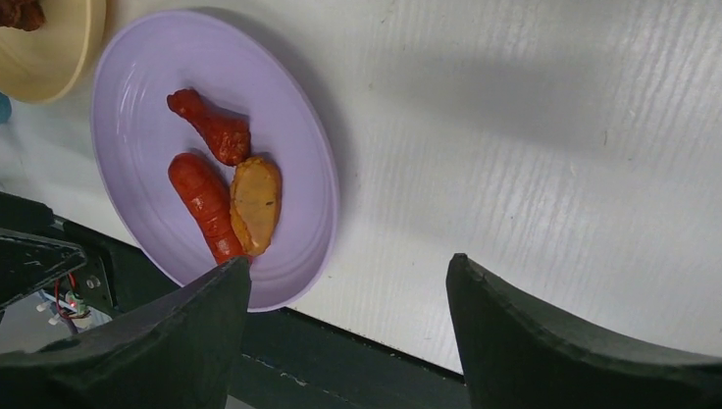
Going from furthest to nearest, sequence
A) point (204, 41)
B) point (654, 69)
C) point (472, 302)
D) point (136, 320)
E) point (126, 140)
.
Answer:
1. point (126, 140)
2. point (204, 41)
3. point (654, 69)
4. point (472, 302)
5. point (136, 320)

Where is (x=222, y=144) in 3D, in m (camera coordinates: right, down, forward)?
(-0.085, -0.037, 0.258)

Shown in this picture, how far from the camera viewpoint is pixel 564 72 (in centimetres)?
19.1

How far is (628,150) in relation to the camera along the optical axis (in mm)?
192

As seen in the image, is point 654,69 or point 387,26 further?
point 387,26

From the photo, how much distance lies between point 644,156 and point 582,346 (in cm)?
15.5

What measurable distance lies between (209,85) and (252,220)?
90 mm

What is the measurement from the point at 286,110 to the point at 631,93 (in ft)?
0.57

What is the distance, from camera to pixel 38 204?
0.30 m

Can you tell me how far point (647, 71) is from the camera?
17.9cm

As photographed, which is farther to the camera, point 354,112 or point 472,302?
point 354,112

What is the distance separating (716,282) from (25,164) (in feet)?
1.76

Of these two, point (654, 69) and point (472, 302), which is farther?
point (654, 69)

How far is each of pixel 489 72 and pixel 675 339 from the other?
164mm

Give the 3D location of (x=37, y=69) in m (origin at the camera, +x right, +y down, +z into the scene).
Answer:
(-0.256, -0.107, 0.328)

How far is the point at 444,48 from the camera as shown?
208 millimetres

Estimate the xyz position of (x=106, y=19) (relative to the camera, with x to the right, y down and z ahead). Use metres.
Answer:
(-0.176, -0.128, 0.288)

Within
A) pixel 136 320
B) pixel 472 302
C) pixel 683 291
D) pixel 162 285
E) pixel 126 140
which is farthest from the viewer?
pixel 162 285

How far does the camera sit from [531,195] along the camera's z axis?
217 millimetres

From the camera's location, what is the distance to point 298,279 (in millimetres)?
277

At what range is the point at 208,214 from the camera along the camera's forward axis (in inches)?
10.97

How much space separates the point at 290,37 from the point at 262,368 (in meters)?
0.27

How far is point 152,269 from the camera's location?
1.246 ft
